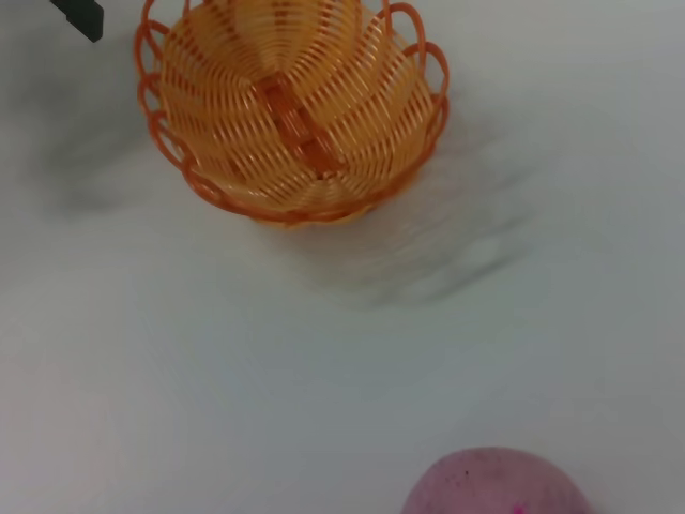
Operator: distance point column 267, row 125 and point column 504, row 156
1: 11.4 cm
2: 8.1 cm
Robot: 1
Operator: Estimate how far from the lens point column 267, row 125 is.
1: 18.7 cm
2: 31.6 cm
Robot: 2
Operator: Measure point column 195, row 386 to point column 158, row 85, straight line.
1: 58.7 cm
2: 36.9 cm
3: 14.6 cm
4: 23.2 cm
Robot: 3
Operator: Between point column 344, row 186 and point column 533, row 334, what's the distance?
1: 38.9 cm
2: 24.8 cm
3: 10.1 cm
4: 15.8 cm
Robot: 3
